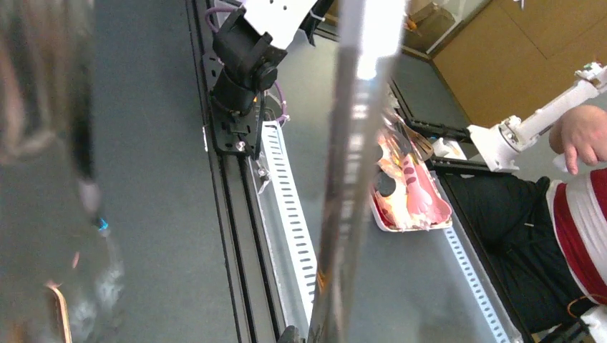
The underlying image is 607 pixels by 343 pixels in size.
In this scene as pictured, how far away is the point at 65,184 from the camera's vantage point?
1.059 ft

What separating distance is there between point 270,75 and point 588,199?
79.2cm

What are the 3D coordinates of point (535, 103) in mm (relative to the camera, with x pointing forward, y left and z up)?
(2786, -2077, 635)

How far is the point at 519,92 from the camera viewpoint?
289.8 cm

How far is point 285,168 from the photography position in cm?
49.4

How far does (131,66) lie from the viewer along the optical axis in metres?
0.44

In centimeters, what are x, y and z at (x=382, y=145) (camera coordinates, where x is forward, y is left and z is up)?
(61.8, -15.2, 5.7)

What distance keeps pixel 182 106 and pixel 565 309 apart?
3.045 feet

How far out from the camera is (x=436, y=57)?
3651 mm

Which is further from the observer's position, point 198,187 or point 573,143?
point 573,143

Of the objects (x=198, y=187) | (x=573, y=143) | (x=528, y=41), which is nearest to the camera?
(x=198, y=187)

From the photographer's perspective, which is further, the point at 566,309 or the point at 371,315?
the point at 566,309

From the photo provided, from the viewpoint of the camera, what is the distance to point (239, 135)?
0.46m

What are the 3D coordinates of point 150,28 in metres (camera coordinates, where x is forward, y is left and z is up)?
(0.502, 0.253, 0.236)

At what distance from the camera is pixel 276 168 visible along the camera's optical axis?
48.6 cm

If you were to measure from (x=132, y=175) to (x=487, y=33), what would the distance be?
149.42 inches

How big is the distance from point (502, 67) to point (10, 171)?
367.8 centimetres

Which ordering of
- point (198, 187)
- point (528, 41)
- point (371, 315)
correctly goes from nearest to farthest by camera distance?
point (198, 187) → point (371, 315) → point (528, 41)

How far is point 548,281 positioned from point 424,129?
47.2 centimetres

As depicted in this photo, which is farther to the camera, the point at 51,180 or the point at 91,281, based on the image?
the point at 51,180

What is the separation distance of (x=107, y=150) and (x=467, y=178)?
0.82 m

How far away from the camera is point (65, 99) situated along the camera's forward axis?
14.45 inches

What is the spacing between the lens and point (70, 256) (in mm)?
294
